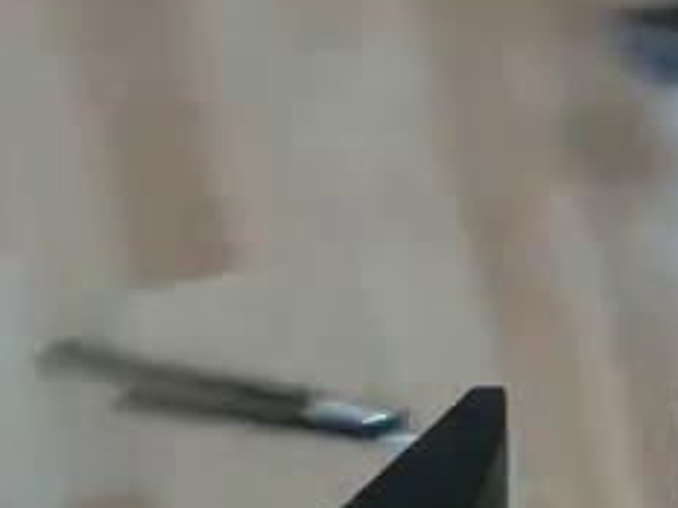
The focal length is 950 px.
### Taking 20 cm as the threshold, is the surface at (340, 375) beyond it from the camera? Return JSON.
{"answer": true}

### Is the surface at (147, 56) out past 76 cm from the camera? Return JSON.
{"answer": false}

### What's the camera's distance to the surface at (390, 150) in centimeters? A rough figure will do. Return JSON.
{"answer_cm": 37}

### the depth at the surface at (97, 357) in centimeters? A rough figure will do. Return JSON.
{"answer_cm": 39}

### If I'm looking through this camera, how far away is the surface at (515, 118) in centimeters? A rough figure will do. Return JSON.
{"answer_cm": 37}

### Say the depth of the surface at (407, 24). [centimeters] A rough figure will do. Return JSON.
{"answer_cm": 37}

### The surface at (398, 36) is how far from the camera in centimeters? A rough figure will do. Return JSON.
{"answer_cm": 38}

